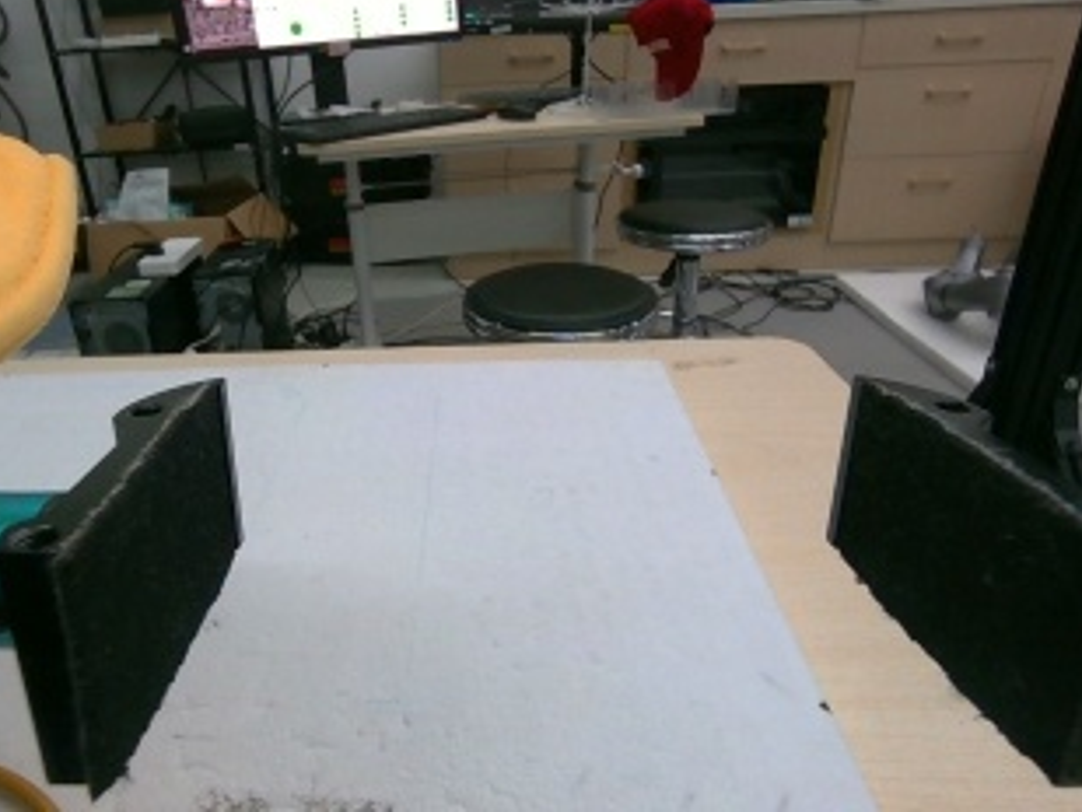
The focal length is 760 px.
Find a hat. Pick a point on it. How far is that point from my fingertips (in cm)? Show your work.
Where the fingertips would meet: pixel (515, 435), depth: about 11.2 cm
Hat: pixel (670, 19), depth: about 144.3 cm
Ahead = object depth - fingertip depth = 144.3 - 11.2 = 133.1 cm
Right of the fingertips: about 40.1 cm
Down from the fingertips: about -71.5 cm
Straight-line distance = sqrt(ahead^2 + right^2 + down^2) = sqrt(133.1^2 + 40.1^2 + (-71.5)^2) = 156.3 cm
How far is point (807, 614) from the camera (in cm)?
27.6
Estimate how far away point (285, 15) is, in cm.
163.2
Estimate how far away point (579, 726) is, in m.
0.219
